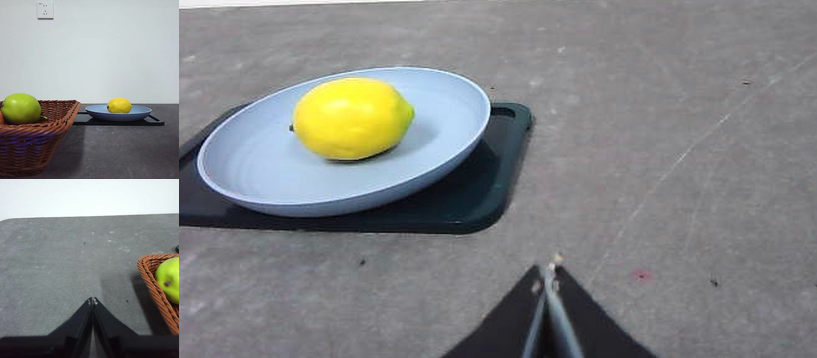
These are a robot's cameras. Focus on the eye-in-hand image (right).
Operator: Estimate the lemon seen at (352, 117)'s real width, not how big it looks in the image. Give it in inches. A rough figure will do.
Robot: I'd estimate 3 inches.
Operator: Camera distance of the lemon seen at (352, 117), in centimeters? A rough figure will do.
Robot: Somewhere near 37 centimeters.
